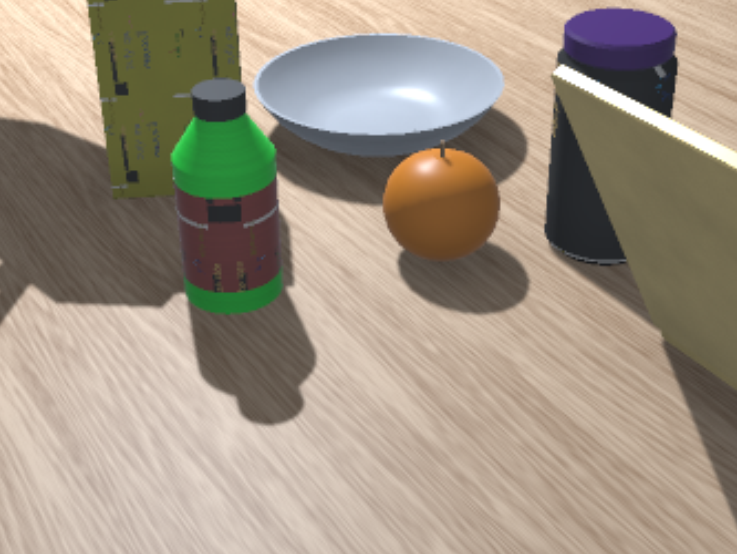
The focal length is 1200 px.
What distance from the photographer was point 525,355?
0.667m

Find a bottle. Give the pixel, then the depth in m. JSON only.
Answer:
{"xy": [226, 204], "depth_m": 0.662}

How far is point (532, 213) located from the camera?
797 millimetres

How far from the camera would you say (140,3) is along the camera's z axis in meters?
0.746

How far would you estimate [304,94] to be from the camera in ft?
3.046

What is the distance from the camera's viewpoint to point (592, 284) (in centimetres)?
72.5

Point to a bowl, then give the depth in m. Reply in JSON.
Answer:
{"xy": [379, 91], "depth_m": 0.949}

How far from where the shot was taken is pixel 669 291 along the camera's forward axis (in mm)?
619

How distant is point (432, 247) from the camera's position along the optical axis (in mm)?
719

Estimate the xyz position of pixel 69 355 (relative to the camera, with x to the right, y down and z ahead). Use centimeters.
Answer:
(-16.8, 4.4, 67.0)

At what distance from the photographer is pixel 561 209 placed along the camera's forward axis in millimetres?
733
